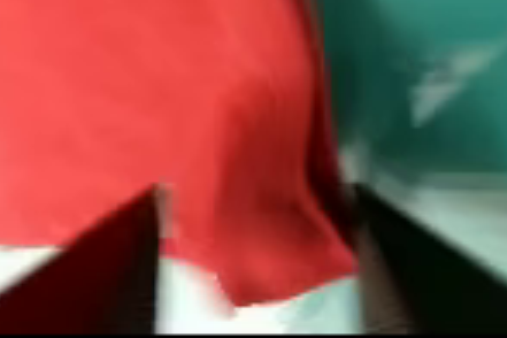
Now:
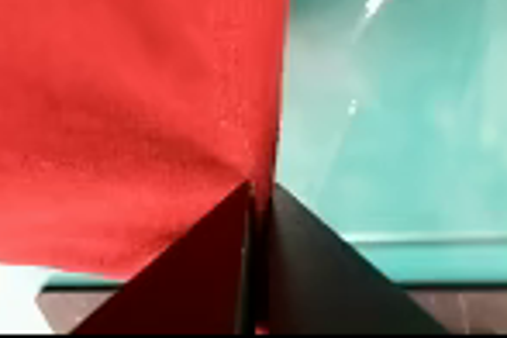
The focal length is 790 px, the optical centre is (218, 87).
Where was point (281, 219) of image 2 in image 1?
on the gripper
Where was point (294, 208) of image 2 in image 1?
on the gripper
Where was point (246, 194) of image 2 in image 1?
on the gripper
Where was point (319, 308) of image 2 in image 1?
on the gripper
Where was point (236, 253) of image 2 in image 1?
on the gripper
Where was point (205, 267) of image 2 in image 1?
on the gripper
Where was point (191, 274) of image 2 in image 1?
on the gripper
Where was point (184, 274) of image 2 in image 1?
on the gripper
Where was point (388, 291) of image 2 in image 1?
on the gripper
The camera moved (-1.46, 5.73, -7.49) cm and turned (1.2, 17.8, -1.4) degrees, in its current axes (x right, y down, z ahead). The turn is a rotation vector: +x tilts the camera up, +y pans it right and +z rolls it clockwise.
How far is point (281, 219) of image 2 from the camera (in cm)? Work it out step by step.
Match in image 1: it moves with the camera, so can't triangulate
Depth by eye ≈ 14.2 cm
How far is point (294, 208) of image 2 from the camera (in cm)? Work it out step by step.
Match in image 1: it moves with the camera, so can't triangulate
Depth by eye ≈ 14.8 cm
